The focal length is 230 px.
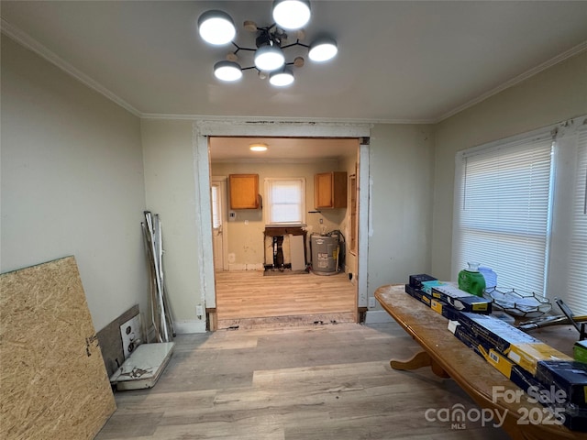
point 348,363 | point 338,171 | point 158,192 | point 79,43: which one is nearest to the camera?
point 79,43

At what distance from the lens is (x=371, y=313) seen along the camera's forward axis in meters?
2.72

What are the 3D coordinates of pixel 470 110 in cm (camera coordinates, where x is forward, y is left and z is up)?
(212, -166, 103)

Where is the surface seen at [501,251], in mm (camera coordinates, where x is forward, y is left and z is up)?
(1896, -1737, -265)

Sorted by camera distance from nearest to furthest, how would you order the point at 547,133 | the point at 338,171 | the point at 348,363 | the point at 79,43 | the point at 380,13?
1. the point at 380,13
2. the point at 79,43
3. the point at 547,133
4. the point at 348,363
5. the point at 338,171

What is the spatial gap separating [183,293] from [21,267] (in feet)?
4.76

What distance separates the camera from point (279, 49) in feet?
3.94

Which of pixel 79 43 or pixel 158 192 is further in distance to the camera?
pixel 158 192

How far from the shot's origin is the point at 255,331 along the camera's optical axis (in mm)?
2604

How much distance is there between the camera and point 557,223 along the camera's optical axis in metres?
1.49

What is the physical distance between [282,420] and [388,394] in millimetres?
816

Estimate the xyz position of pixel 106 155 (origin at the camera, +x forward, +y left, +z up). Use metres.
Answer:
(1.87, 1.54, 0.53)

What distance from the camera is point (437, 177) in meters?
2.61

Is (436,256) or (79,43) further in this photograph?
(436,256)

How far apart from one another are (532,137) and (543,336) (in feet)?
4.40

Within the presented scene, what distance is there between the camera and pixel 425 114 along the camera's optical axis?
93.8 inches

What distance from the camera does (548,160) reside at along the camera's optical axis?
61.0 inches

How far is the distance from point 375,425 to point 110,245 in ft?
7.76

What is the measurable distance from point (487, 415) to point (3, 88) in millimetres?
3474

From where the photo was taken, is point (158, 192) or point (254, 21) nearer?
point (254, 21)

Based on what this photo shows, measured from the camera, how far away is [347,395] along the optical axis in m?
1.70

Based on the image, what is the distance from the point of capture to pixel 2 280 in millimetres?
1085

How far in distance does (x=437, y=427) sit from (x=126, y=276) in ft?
8.63
